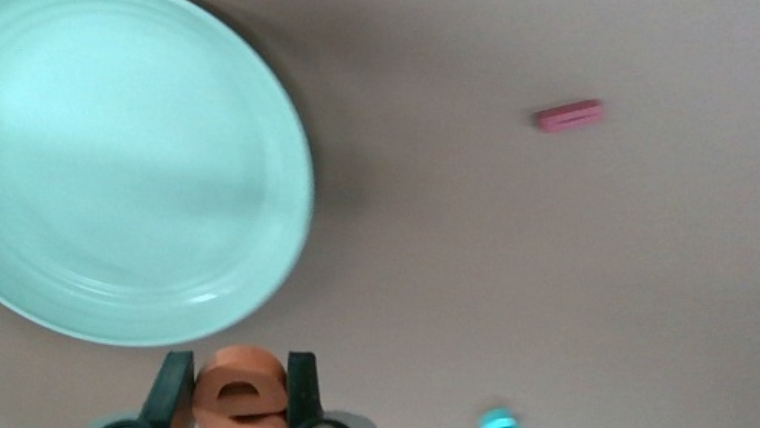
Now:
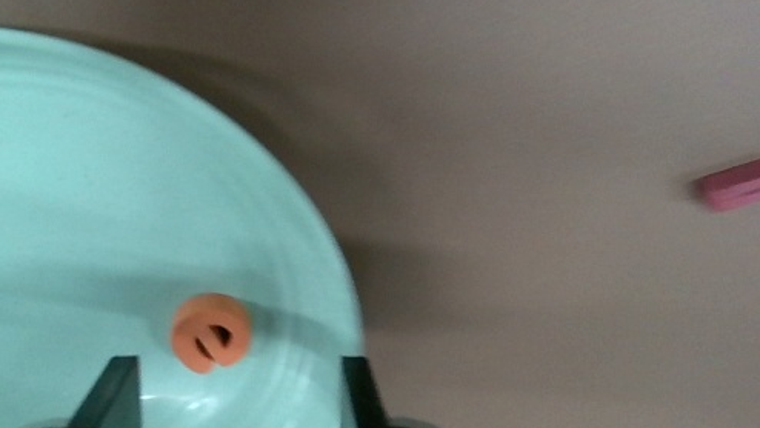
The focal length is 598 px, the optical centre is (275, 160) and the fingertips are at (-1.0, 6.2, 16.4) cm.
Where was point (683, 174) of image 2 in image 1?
[529, 107]
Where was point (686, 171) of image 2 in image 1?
[531, 105]
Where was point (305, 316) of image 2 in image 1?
[282, 193]
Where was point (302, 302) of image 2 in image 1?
[280, 181]
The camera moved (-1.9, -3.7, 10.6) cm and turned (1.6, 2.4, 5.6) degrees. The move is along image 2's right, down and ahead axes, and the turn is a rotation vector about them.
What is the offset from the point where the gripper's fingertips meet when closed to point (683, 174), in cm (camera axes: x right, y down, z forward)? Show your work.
In image 1: (529, 107)
Lens distortion: small
Corrected for the turn = (529, 107) rotated by (-1.6, -2.4, -5.6) degrees = (494, 102)
Shift in x = 494 - 683 = -189 px
Pixels from centre = 494 - 275 = 219 px
Depth = (focal length × move right - pixels from centre × move ahead) / shift = (598 × (-1.9) - 219 × 10.6) / (-189) = (-1136.2 - 2321.4) / (-189) = -3457.6 / (-189) = 18.3 cm
Right of the camera = (x - centre x) × depth / focal length = (683 - 275) × 18.3 / 598 = 12.5 cm
Down from the camera = (y - centre y) × depth / focal length = (174 - 160) × 18.3 / 598 = 0.4 cm
Offset = (right, down, depth) - fingertips = (12.5, 0.4, 18.3) - (-1.0, 6.2, 16.4) = (13.5, -5.8, 1.9) cm
Would the fingertips close on that exact spot? no
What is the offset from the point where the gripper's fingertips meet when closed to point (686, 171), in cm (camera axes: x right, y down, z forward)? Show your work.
In image 1: (531, 105)
Lens distortion: small
Corrected for the turn = (531, 105) rotated by (-1.6, -2.4, -5.6) degrees = (496, 100)
Shift in x = 496 - 686 = -190 px
Pixels from centre = 496 - 275 = 221 px
Depth = (focal length × move right - pixels from centre × move ahead) / shift = (598 × (-1.9) - 221 × 10.6) / (-190) = (-1136.2 - 2342.6) / (-190) = -3478.8 / (-190) = 18.3 cm
Right of the camera = (x - centre x) × depth / focal length = (686 - 275) × 18.3 / 598 = 12.6 cm
Down from the camera = (y - centre y) × depth / focal length = (171 - 160) × 18.3 / 598 = 0.3 cm
Offset = (right, down, depth) - fingertips = (12.6, 0.3, 18.3) - (-1.0, 6.2, 16.4) = (13.6, -5.9, 1.9) cm
Would the fingertips close on that exact spot? no
